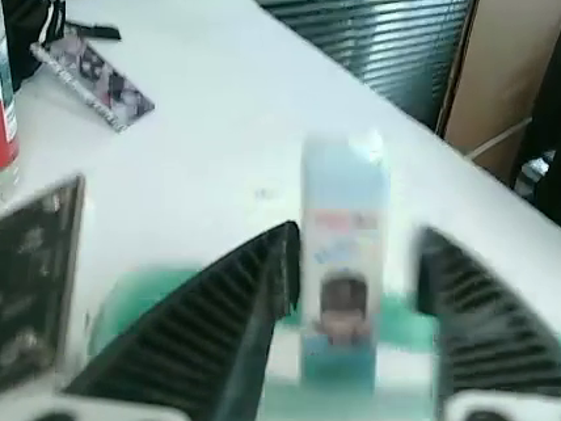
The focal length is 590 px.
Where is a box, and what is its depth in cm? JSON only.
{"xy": [344, 270], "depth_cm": 12.8}
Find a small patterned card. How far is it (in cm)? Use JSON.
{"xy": [98, 81], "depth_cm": 48.1}
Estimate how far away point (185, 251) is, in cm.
40.5
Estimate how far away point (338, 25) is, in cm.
100.7
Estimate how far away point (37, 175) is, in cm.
42.4
